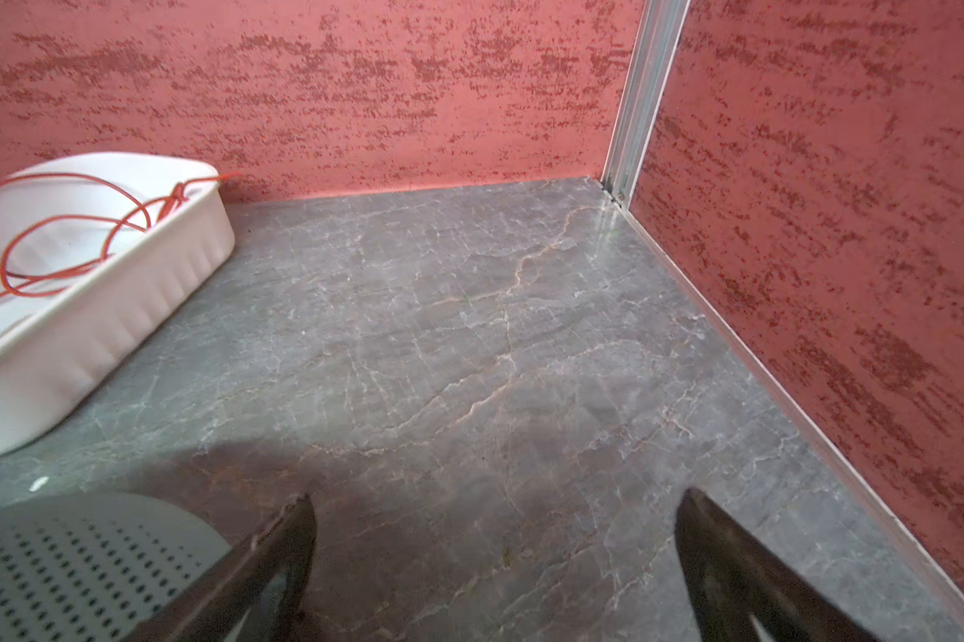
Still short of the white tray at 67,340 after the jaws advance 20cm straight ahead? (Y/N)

N

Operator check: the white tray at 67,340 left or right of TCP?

Left

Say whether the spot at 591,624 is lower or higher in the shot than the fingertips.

Lower

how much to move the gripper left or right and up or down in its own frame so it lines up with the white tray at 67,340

24.0cm left, 2.5cm down

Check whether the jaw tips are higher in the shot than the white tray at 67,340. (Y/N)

N

